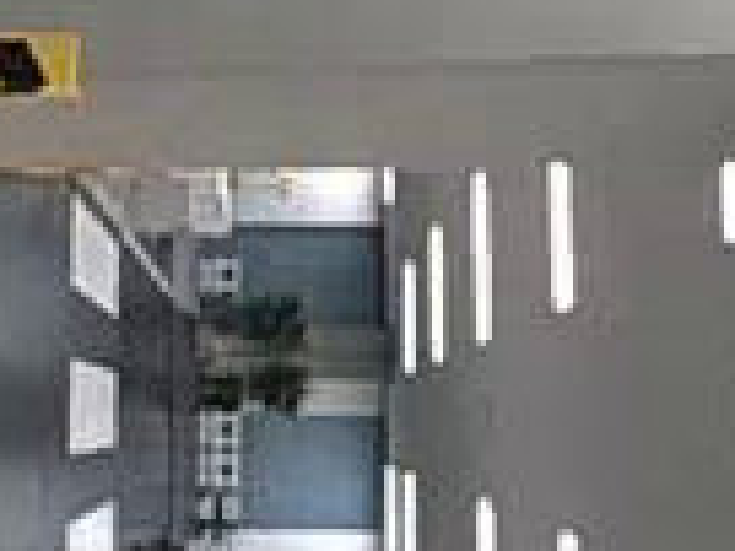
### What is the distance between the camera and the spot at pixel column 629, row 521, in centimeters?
538.1

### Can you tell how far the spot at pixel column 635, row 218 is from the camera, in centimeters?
540.0

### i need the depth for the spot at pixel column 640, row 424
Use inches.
208.4

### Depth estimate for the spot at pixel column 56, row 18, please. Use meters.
2.012

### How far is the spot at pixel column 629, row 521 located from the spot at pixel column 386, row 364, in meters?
7.062

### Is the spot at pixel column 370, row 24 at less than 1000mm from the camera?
No.

